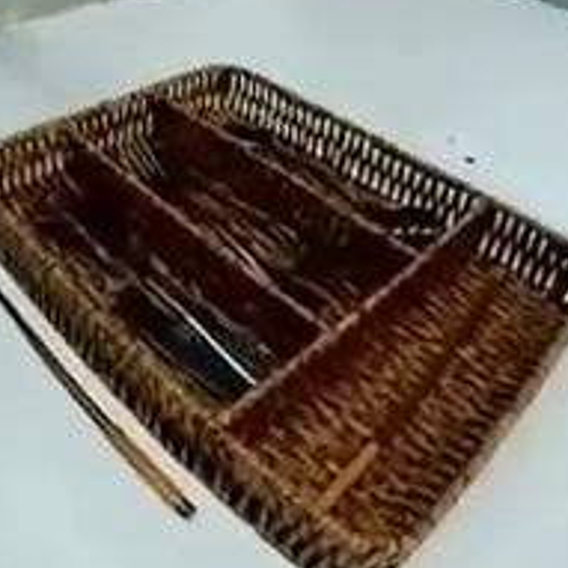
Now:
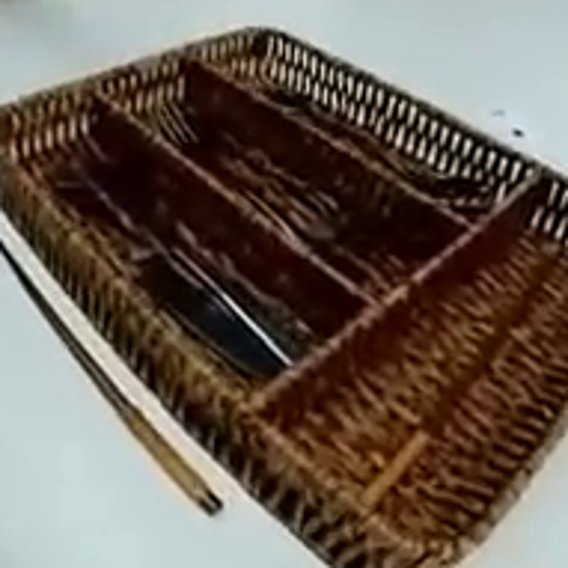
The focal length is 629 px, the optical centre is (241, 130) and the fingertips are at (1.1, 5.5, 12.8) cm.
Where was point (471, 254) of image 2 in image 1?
[418, 281]
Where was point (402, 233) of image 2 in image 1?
[357, 261]
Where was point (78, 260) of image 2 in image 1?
[60, 293]
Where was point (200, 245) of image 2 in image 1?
[172, 275]
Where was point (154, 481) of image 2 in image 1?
[135, 490]
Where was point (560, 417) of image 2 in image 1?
[496, 429]
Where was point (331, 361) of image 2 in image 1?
[289, 382]
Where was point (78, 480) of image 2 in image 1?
[66, 491]
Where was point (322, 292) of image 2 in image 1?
[283, 319]
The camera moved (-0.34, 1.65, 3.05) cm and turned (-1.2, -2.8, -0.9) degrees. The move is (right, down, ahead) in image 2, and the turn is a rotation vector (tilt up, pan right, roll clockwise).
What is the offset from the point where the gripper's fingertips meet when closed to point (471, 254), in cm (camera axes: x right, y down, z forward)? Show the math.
In image 1: (418, 281)
Lens distortion: too large to triangulate
Estimated depth ≈ 31.9 cm
Right of the camera ≈ 12.4 cm
Down from the camera ≈ 6.7 cm
From the fingertips = (right, down, depth) - fingertips = (12.4, 6.7, 31.9) - (1.1, 5.5, 12.8) = (11.3, 1.2, 19.1) cm
Is that point where the fingertips would close? no
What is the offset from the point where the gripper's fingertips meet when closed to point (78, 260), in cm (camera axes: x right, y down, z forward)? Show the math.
In image 1: (60, 293)
Lens distortion: too large to triangulate
Estimated depth ≈ 29.3 cm
Right of the camera ≈ -7.9 cm
Down from the camera ≈ 6.3 cm
From the fingertips = (right, down, depth) - fingertips = (-7.9, 6.3, 29.3) - (1.1, 5.5, 12.8) = (-9.0, 0.8, 16.5) cm
Is that point where the fingertips would close? no
